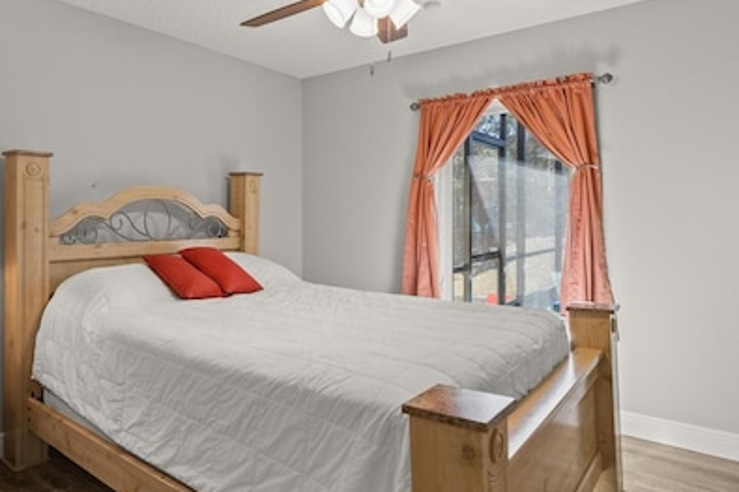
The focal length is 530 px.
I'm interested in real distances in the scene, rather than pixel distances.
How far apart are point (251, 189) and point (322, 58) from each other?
3.98 ft

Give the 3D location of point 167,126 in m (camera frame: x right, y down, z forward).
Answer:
(-1.42, -0.84, 3.51)

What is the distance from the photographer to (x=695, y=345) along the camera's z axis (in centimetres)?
338

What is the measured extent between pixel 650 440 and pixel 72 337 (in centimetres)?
329

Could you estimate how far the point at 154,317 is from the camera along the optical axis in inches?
91.9

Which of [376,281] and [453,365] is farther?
[376,281]

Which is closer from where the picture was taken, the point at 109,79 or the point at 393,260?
the point at 109,79

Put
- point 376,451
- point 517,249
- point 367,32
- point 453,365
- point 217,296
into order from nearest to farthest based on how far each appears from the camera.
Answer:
point 376,451, point 453,365, point 367,32, point 217,296, point 517,249

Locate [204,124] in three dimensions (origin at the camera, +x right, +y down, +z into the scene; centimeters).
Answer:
(-124, -91, 381)

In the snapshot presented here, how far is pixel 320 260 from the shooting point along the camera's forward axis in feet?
15.6

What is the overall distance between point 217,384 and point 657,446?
110 inches

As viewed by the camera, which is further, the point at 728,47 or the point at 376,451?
the point at 728,47

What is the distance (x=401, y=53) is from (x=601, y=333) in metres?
2.56

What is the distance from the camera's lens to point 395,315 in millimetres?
2625

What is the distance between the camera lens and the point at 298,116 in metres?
4.78

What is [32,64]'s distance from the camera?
2694mm

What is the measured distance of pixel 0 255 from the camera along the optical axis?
2.59 meters

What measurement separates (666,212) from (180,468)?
3.03 metres

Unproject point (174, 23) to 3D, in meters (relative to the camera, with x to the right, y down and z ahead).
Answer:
(-1.28, -1.46, 3.26)

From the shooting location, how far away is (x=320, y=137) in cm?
470

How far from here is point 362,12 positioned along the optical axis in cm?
213

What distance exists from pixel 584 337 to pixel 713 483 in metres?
1.02

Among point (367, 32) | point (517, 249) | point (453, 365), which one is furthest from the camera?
point (517, 249)
